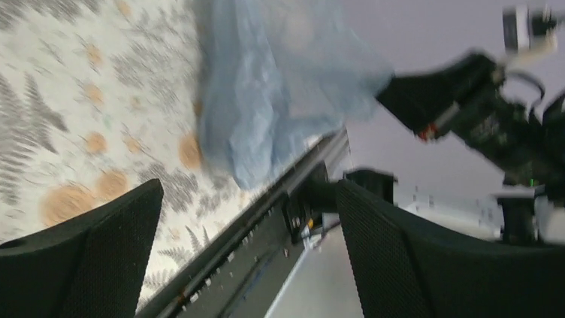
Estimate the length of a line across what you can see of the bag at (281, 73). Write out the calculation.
Physical span ≈ 21.0 cm
Edges: (209, 69), (389, 79)
Span in pixels = √((389 − 209)² + (79 − 69)²) = 180 px
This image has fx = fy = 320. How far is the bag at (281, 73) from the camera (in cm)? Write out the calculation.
Depth = focal length × physical span / span in pixels = 320 × 21.0 / 180 = 37.3 cm
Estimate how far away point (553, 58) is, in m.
0.61
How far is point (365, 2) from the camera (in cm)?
73.2
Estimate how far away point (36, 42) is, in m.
0.24
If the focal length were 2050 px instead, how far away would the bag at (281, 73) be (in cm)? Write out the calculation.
Depth = focal length × physical span / span in pixels = 2050 × 21.0 / 180 = 239.2 cm
